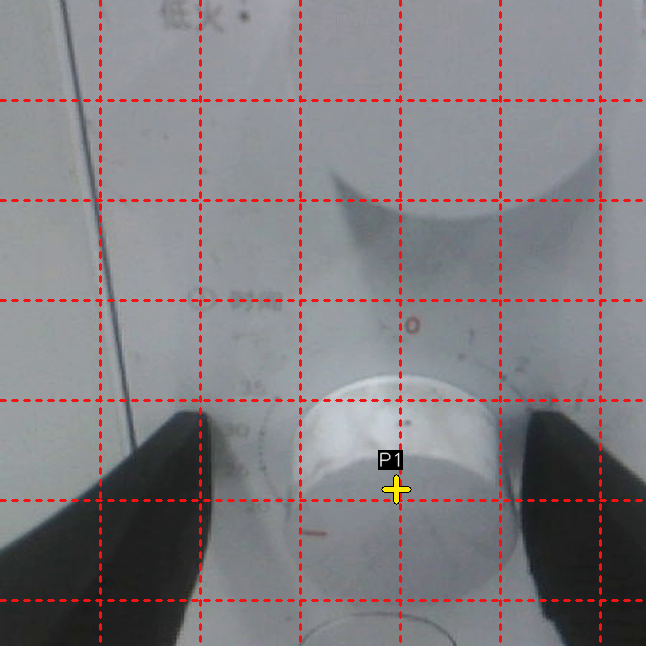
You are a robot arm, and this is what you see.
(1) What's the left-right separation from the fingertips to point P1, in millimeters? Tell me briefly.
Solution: Roughly 4 mm right for point P1.
